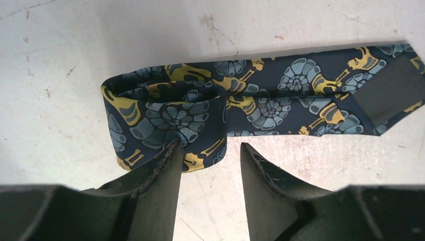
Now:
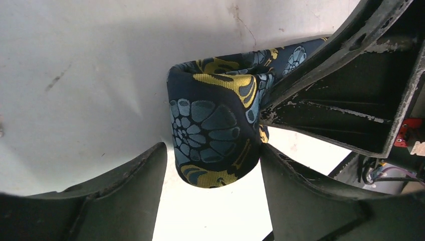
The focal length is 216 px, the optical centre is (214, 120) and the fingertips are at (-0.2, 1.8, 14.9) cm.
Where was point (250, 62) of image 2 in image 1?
[224, 71]
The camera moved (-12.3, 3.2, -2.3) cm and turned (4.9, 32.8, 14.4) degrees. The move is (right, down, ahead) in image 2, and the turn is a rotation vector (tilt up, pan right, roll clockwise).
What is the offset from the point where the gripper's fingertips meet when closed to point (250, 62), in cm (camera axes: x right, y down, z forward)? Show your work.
Same point in image 1: (224, 71)
Lens distortion: small
Without the rotation = (224, 71) rotated by (-4.9, -32.8, -14.4) degrees = (78, 100)
Parallax in x = 78 − 250 = -172 px
Pixels from centre = 78 − 214 = -136 px
Depth = (focal length × move right − pixels from centre × move ahead) ÷ parallax = (216 × (-12.3) − (-136) × (-2.3)) ÷ (-172) = (-2656.8 − 312.8) ÷ (-172) = -2969.6 ÷ (-172) = 17.3 cm
Right of the camera = (x − centre x) × depth ÷ focal length = (250 − 214) × 17.3 ÷ 216 = 2.9 cm
Down from the camera = (y − centre y) × depth ÷ focal length = (62 − 120) × 17.3 ÷ 216 = -4.6 cm
Offset = (right, down, depth) − fingertips = (2.9, -4.6, 17.3) − (-0.2, 1.8, 14.9) = (3.1, -6.4, 2.4) cm
Would the fingertips close on that exact spot? no
